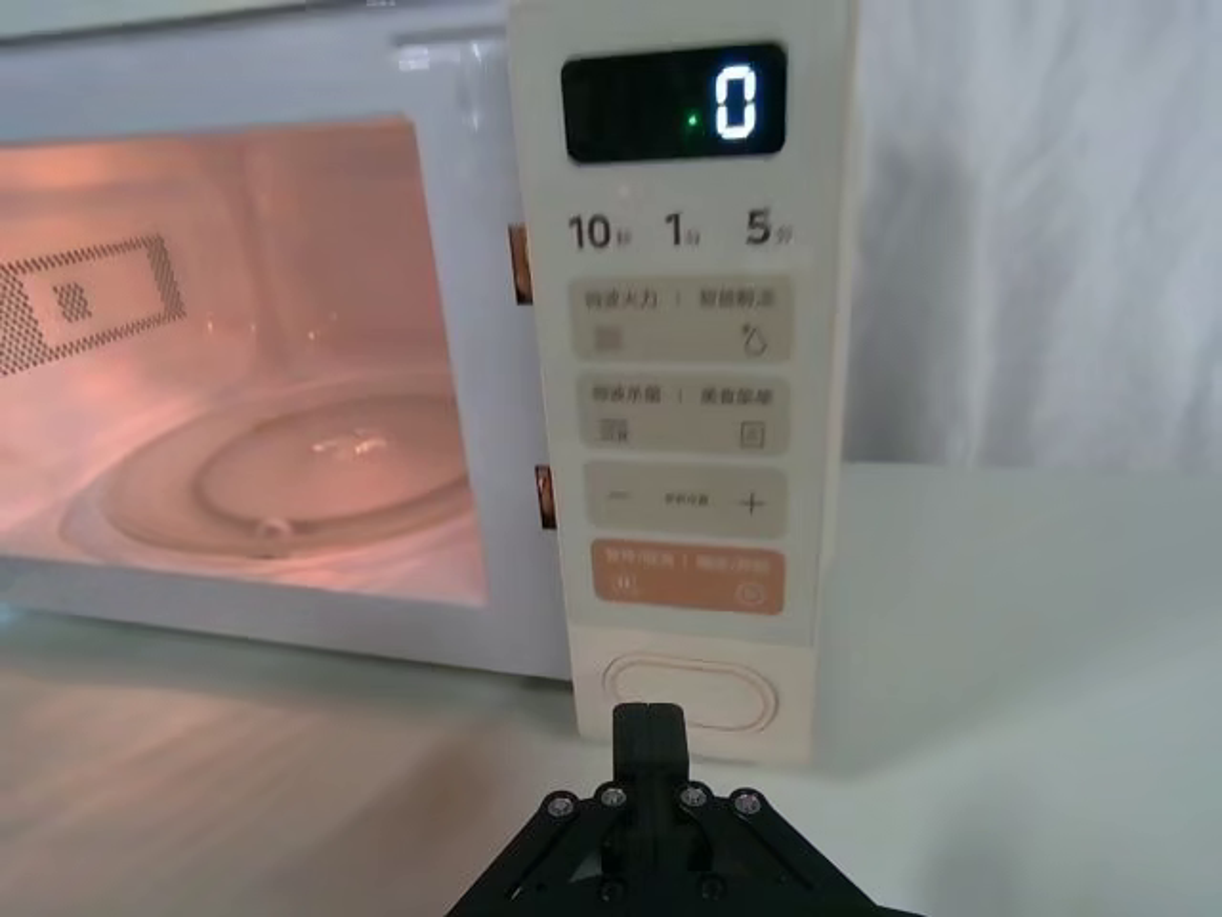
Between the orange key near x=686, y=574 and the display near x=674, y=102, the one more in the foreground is the display.
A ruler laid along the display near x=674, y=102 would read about 5.2 centimeters.
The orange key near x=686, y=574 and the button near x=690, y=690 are 4.6 centimeters apart.
